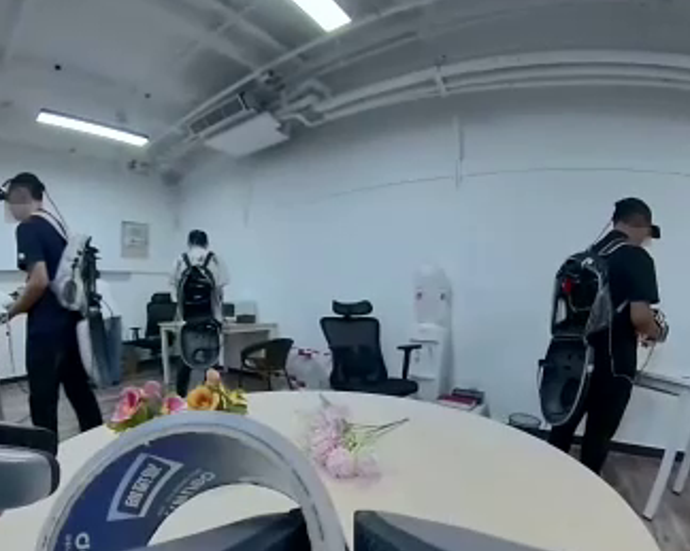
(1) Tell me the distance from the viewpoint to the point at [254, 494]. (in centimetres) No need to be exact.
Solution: It's roughly 37 cm from the lens.
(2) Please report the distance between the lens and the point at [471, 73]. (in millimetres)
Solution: Estimated at 2387 mm.
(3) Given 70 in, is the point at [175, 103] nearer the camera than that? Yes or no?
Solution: no
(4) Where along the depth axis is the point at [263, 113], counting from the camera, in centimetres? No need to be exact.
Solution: Roughly 321 cm.
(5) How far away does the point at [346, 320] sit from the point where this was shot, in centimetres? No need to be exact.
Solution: Its depth is about 268 cm.
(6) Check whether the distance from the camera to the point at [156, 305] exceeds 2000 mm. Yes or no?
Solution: yes
